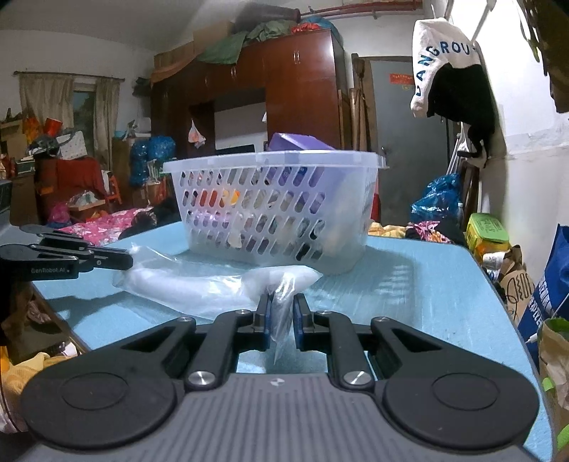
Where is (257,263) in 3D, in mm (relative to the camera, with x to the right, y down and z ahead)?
(-29, 31, 312)

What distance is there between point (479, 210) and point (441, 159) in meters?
1.23

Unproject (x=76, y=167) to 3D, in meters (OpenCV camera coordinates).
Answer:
(-2.332, -0.795, 2.268)

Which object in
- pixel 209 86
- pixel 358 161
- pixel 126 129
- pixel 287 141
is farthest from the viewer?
pixel 126 129

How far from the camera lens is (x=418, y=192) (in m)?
2.38

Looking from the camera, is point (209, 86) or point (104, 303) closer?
point (104, 303)

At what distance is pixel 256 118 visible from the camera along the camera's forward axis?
3.06m

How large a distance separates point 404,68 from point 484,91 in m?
1.59

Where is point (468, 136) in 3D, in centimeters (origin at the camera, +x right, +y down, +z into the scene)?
(92.8, -50.1, 100.6)

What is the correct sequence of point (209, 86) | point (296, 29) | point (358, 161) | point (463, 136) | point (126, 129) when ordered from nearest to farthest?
point (358, 161) → point (463, 136) → point (296, 29) → point (209, 86) → point (126, 129)

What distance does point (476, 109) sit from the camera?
0.90 metres

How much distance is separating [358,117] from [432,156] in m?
0.86

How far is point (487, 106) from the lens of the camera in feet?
2.86

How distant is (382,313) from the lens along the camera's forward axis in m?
0.20

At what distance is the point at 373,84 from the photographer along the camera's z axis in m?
2.27

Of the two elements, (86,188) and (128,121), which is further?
(128,121)

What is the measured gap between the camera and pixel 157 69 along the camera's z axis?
299.0 cm

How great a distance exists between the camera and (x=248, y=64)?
2.45m

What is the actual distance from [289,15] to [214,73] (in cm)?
113.5

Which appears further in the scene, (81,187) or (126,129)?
(126,129)

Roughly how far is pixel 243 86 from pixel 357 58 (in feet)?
4.40

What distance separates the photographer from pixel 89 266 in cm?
20.5

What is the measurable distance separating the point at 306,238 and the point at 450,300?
0.16m
